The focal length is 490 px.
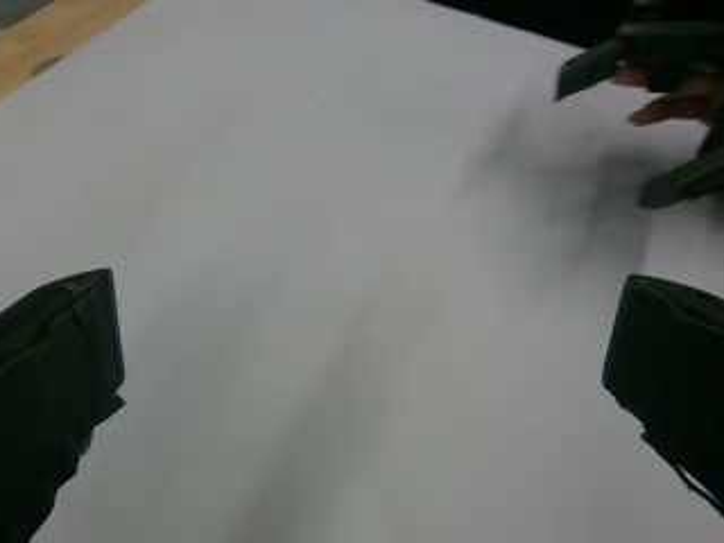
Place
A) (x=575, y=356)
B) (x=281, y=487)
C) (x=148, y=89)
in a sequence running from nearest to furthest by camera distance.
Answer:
(x=281, y=487) < (x=575, y=356) < (x=148, y=89)

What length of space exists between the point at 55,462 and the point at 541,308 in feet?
0.91

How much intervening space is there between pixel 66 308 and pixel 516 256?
0.29m

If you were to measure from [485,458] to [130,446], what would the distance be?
168mm

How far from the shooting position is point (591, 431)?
0.26m

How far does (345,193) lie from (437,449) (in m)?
0.17

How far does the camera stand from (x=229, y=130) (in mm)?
345

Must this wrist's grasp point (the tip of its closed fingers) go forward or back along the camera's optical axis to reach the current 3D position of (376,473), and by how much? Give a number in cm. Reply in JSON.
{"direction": "forward", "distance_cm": 11.5}

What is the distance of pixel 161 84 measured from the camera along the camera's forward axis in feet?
1.19

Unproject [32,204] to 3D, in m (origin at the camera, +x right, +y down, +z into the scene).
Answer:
(-0.201, -0.041, 0.281)

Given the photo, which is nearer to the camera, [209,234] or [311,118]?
[209,234]

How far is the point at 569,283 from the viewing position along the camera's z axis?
314mm

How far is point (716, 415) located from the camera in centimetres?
7.4

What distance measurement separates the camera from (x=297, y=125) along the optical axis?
35.9cm

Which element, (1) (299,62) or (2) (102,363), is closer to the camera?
(2) (102,363)

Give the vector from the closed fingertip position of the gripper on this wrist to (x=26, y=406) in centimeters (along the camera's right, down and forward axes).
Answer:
(-4.3, 1.0, -5.3)

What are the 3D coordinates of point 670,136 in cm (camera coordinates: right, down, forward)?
(24.4, -10.7, 41.3)

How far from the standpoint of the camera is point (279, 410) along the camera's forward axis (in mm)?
238

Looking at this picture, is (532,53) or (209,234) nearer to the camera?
(209,234)

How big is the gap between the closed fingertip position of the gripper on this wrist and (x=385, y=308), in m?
0.17

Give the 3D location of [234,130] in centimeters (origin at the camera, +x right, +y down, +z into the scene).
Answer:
(-9.2, -10.2, 34.6)

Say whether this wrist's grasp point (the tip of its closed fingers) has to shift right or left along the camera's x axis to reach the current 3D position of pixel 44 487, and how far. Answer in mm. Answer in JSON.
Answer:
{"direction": "left", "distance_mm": 43}

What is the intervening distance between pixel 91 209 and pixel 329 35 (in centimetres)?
26.3

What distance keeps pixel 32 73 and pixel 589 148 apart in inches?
17.13

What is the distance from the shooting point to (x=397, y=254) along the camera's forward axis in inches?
12.03

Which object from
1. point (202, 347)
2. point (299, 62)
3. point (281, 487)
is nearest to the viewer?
point (281, 487)

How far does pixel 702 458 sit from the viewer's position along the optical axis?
0.250ft
